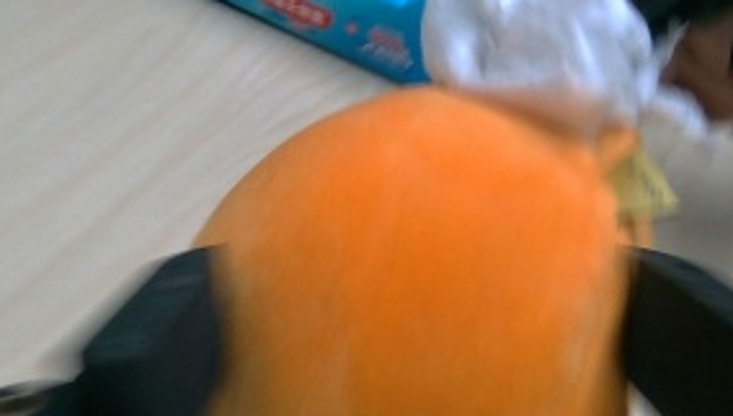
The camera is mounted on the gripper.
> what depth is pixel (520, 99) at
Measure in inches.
4 inches
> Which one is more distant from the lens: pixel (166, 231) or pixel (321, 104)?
pixel (321, 104)
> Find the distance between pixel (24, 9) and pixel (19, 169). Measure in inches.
6 inches
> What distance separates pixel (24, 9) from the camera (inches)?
14 inches
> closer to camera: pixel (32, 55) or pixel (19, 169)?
pixel (19, 169)
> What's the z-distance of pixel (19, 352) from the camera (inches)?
8 inches
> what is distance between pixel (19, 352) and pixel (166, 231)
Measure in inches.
3 inches
